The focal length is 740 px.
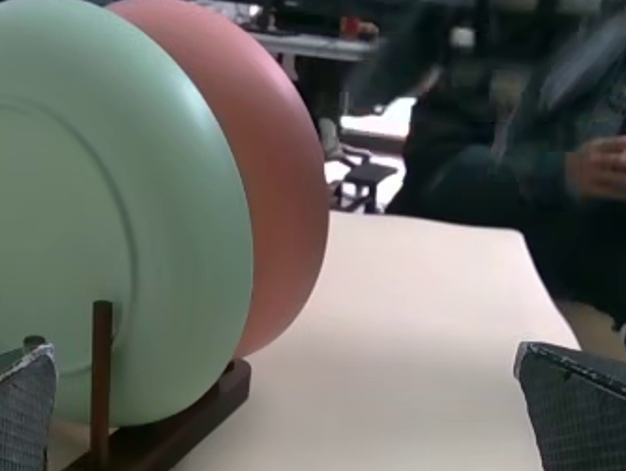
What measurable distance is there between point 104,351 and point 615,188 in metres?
0.87

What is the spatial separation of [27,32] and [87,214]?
72 mm

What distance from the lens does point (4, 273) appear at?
1.018 feet

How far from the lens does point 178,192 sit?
0.27 metres

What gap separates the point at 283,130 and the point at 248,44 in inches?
1.64

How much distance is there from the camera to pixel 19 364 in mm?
86

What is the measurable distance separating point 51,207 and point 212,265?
2.78 inches

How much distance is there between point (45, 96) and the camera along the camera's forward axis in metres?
0.28

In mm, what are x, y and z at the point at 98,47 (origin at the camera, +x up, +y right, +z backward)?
(70, -80, -275)

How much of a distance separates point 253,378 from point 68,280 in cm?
16.1

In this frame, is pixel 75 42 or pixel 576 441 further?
pixel 75 42

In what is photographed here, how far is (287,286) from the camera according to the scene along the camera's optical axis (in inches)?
13.27

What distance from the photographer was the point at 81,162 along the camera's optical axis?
0.28 m

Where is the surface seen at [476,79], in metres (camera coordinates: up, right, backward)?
(0.069, 0.072, -0.352)

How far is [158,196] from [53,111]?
0.171ft

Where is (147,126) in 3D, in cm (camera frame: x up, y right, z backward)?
(4.0, -6.1, -27.2)

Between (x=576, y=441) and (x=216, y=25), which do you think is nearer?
(x=576, y=441)

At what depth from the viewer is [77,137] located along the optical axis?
27.7cm

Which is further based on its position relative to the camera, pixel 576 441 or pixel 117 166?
pixel 117 166

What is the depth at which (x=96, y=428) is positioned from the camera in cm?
29.9

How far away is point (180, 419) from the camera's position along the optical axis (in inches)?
13.79
